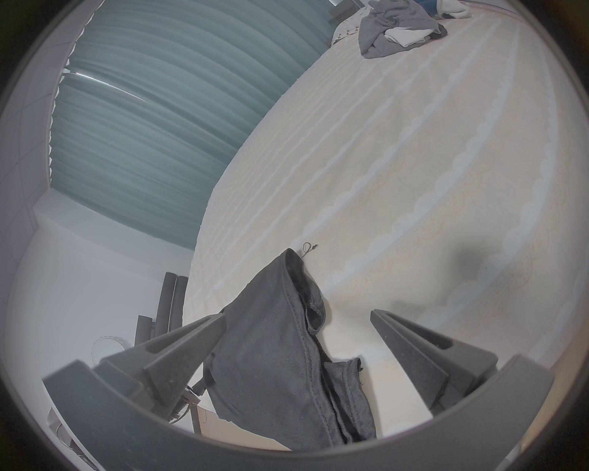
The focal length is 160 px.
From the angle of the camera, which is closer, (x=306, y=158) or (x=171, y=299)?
(x=306, y=158)

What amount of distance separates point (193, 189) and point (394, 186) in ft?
6.32

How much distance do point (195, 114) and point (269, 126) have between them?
3.212 ft

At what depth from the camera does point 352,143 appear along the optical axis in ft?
0.68

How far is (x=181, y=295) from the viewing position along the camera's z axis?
5.624ft

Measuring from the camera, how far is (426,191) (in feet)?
0.38

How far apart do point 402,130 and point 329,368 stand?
0.27m

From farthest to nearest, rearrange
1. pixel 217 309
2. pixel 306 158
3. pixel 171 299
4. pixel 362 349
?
1. pixel 171 299
2. pixel 217 309
3. pixel 306 158
4. pixel 362 349

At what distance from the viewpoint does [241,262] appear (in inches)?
12.86

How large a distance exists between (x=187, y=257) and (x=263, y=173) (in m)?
2.25

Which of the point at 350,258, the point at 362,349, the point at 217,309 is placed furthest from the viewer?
the point at 217,309

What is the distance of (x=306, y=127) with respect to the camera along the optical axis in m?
0.34

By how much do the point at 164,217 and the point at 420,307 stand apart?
2.36 m

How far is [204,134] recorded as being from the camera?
118.7 centimetres

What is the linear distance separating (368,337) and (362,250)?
7.8cm

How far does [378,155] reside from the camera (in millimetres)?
166

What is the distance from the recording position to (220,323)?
81 millimetres

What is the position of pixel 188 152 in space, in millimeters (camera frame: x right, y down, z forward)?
(-1029, -805, 1260)

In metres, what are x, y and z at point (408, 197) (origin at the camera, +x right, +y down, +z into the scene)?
(0.106, -0.036, 0.127)

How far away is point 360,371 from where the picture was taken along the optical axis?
101mm

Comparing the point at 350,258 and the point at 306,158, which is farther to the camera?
the point at 306,158

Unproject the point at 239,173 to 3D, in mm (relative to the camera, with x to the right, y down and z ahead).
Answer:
(-261, -298, 703)

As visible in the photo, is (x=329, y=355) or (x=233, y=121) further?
(x=233, y=121)
